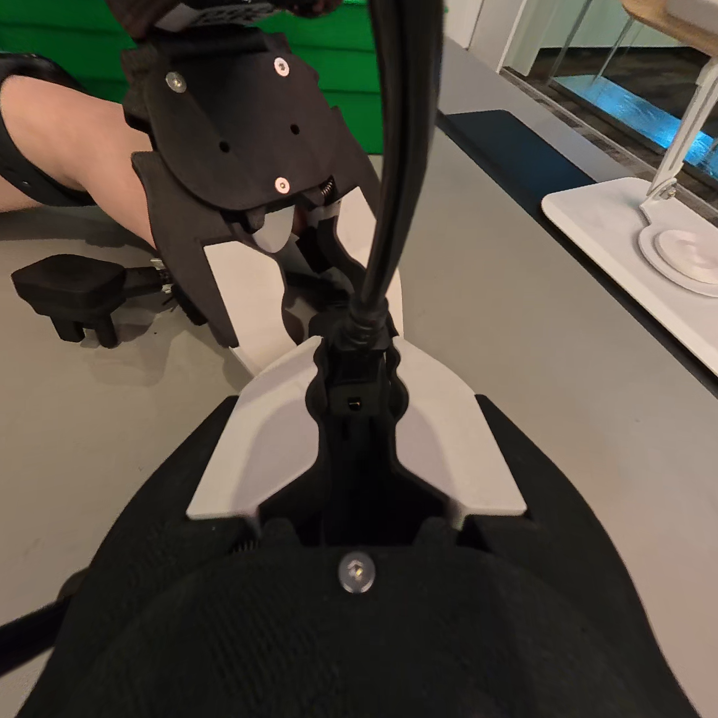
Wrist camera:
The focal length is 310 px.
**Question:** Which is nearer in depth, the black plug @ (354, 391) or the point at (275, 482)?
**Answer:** the point at (275, 482)

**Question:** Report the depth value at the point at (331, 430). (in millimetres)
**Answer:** about 153 mm

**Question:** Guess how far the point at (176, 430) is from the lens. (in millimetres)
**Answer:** about 155 mm

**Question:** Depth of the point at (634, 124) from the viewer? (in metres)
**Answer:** about 2.283 m

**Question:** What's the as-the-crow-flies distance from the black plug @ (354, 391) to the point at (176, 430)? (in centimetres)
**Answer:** about 9.5 cm

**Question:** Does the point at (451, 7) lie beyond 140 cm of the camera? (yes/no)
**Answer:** yes

